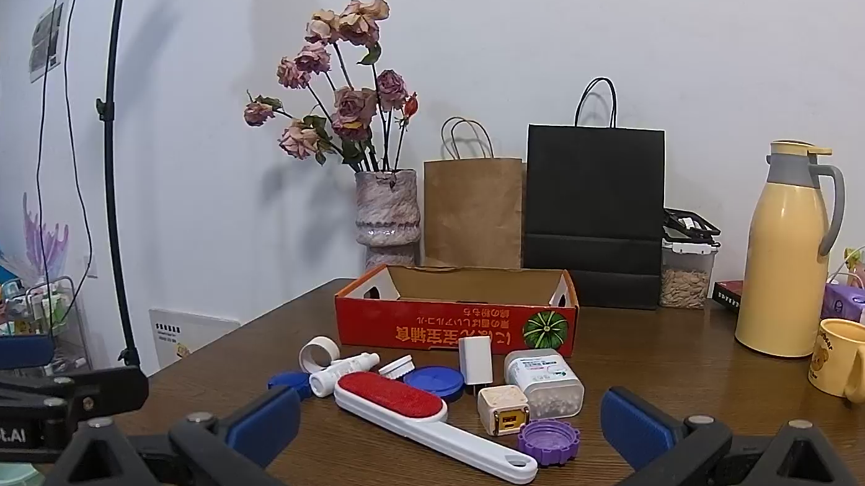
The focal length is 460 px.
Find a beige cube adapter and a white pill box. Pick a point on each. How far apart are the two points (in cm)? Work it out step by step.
Beige cube adapter: at (504, 410), depth ≈ 41.0 cm
White pill box: at (544, 381), depth ≈ 44.0 cm
Difference in the image plane ≈ 4.7 cm
Depth difference = 44.0 - 41.0 = 3.0 cm
Distance = √(difference in the image plane² + depth difference²) = √(4.7² + 3.0²) = 5.6 cm
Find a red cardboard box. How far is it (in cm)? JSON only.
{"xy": [457, 325], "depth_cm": 60.5}
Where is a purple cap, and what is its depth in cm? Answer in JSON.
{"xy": [549, 441], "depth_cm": 37.3}
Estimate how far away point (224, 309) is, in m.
1.210
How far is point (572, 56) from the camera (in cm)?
83.6
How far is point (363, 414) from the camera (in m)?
0.432
